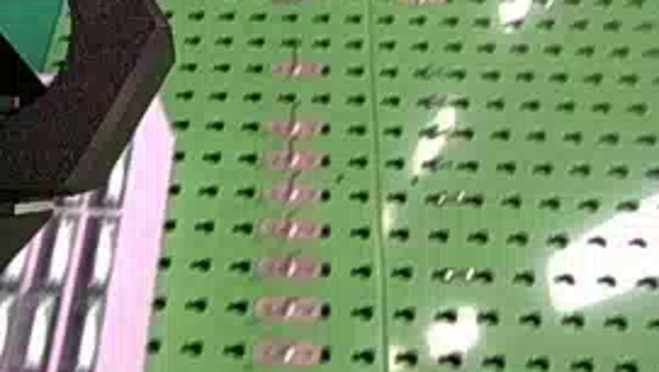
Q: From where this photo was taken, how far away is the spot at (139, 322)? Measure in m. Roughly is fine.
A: 0.57 m
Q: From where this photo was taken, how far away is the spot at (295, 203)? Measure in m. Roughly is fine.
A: 0.69 m
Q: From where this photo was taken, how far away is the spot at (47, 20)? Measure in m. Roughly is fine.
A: 0.74 m
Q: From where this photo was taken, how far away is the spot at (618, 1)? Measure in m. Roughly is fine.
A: 0.87 m
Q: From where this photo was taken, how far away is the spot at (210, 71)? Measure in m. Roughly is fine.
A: 0.76 m
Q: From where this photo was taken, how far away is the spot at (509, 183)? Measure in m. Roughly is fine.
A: 0.73 m
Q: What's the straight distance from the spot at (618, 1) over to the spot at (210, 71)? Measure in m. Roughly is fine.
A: 0.65 m
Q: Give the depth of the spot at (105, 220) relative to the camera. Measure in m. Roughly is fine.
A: 0.50 m
